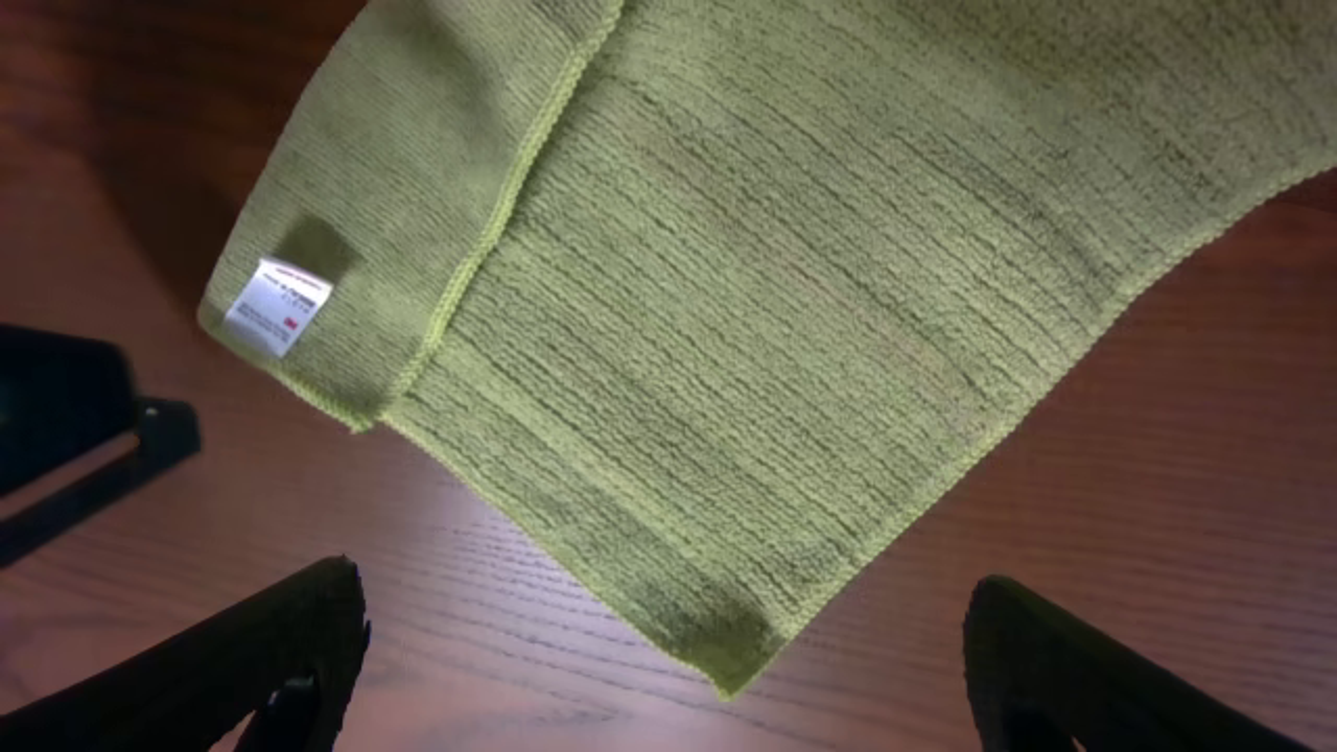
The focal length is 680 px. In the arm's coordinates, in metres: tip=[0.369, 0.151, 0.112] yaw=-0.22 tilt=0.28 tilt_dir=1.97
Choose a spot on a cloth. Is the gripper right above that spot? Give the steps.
Cloth: pixel (732, 241)
Going straight down, the gripper lands at: (729, 405)
Gap right in the picture ≈ 0.000 m
Gap up in the picture ≈ 0.051 m
Picture right, in the arm's axes = (cos(yaw), sin(yaw)) = (cos(-0.22), sin(-0.22)) = (0.976, -0.218)
Picture up, in the arm's axes = (-sin(yaw), cos(yaw)) = (0.218, 0.976)
Move = gap right × picture right + gap up × picture up = 0.000 × (0.976, -0.218) + 0.051 × (0.218, 0.976) = (0.011, 0.050) m
Target = tip + move = (0.369, 0.151) + (0.011, 0.050) = (0.380, 0.201) m
Length of the move = √(0.011² + 0.050²) = 0.051 m
Lined up (within 0.02 m)? 0.051 ≥ 0.02, so no
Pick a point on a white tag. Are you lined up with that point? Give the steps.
White tag: pixel (285, 293)
Going straight down, the gripper lands at: (729, 405)
Gap right in the picture ≈ -0.139 m
Gap up in the picture ≈ 0.035 m
Picture right, in the arm's axes = (cos(yaw), sin(yaw)) = (cos(-0.22), sin(-0.22)) = (0.976, -0.218)
Picture up, in the arm's axes = (-sin(yaw), cos(yaw)) = (0.218, 0.976)
Move = gap right × picture right + gap up × picture up = -0.139 × (0.976, -0.218) + 0.035 × (0.218, 0.976) = (-0.128, 0.064) m
Target = tip + move = (0.369, 0.151) + (-0.128, 0.064) = (0.241, 0.215) m
Length of the move = √((-0.128)² + 0.064²) = 0.143 m
Lined up (within 0.02 m)? 0.143 ≥ 0.02, so no
